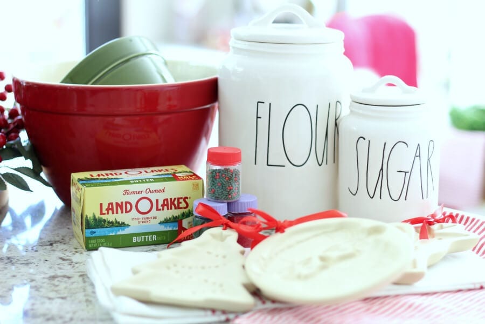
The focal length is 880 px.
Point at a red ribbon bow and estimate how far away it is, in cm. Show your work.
Position in the image: (253, 223)
Opposite edges: (167, 246), (346, 215)
Size in the image = sqrt((346 - 167)**2 + (246 - 215)**2) = 182 px
Physical size ~ 18.8 cm
Distance = focal length * physical size / size in the image = 880 * 18.8 / 182 = 90.9 cm
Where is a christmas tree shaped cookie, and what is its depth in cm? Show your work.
Position in the image: (195, 275)
Opposite edges: (112, 285), (243, 269)
Size in the image = sqrt((243 - 112)**2 + (285 - 269)**2) = 132 px
Physical size ~ 12.5 cm
Distance = focal length * physical size / size in the image = 880 * 12.5 / 132 = 83.3 cm
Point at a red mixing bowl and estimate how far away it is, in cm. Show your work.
Position in the image: (118, 122)
Opposite edges: (27, 134), (215, 113)
Size in the image = sqrt((215 - 27)**2 + (134 - 113)**2) = 189 px
Physical size ~ 22.0 cm
Distance = focal length * physical size / size in the image = 880 * 22.0 / 189 = 102.4 cm
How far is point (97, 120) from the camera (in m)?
1.010
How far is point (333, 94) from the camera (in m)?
1.009
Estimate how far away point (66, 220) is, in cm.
106.3
